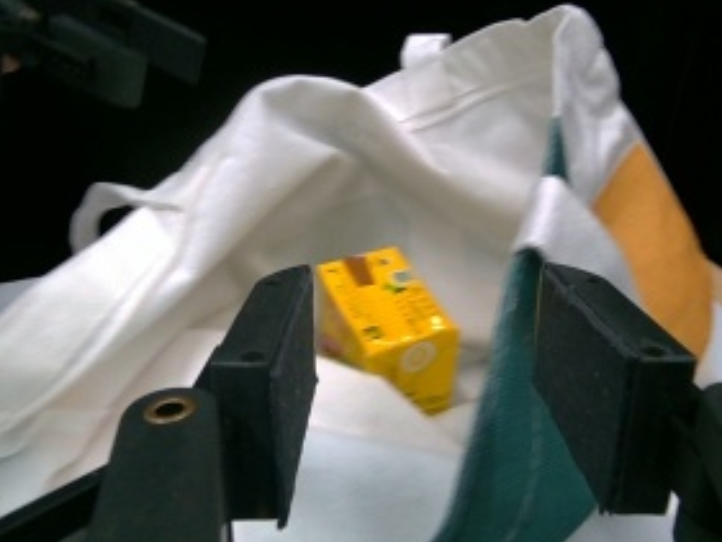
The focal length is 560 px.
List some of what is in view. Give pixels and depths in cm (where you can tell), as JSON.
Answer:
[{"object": "yellow carton", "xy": [389, 330], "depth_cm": 21.7}, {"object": "white tote bag", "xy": [260, 193]}]

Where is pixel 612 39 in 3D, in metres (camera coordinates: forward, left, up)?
(1.266, -0.584, 0.535)

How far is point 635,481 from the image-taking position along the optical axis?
7.3 cm

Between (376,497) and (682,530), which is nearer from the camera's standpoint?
(682,530)

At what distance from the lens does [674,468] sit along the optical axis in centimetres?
7.0

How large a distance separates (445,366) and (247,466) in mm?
160

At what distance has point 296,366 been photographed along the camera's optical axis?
0.290 feet

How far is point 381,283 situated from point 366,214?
9.1 cm

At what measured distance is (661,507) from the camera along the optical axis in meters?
0.07

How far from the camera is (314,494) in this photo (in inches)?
7.91

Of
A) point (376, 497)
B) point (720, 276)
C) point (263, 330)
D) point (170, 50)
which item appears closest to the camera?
point (263, 330)

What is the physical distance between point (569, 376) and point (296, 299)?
0.150ft

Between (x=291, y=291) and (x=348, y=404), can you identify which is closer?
(x=291, y=291)

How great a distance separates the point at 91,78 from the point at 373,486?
20.4 centimetres

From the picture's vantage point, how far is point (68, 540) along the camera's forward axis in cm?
6.3

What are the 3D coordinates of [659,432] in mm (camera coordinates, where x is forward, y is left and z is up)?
(71, -39, -21)

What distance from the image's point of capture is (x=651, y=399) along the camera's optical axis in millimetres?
70

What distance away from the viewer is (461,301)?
314 millimetres
